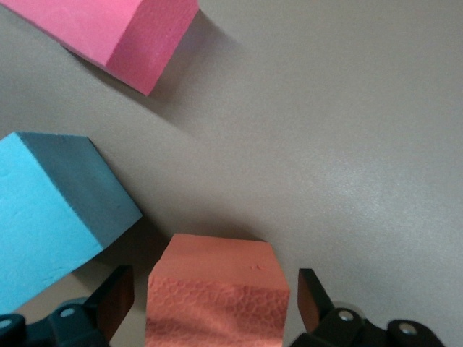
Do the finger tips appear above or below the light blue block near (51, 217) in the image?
below
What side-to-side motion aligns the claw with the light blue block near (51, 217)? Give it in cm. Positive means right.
-6.4
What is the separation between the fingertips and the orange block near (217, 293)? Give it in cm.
5.0
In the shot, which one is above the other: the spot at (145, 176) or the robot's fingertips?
the spot at (145, 176)
